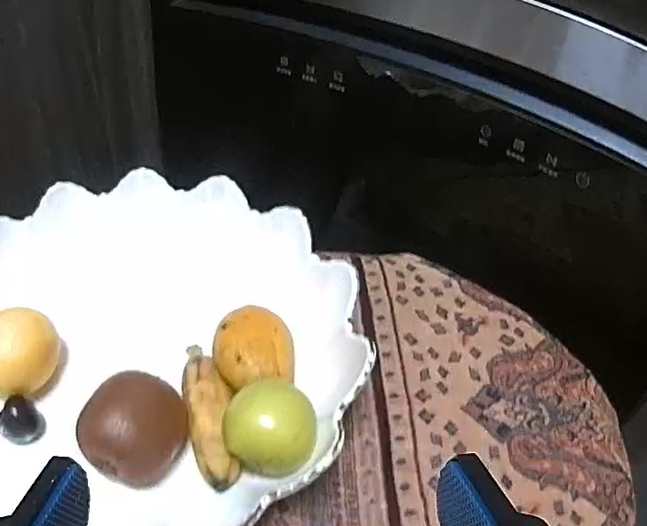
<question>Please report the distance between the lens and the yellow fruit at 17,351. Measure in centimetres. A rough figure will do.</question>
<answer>28</answer>
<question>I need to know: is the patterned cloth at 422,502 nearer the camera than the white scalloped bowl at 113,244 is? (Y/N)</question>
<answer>Y</answer>
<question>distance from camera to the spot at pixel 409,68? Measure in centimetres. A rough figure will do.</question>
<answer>42</answer>
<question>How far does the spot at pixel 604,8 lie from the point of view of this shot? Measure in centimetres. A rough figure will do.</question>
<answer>30</answer>
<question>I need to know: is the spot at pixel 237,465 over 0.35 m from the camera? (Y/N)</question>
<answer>N</answer>
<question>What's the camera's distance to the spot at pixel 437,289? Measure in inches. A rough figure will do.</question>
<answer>17</answer>
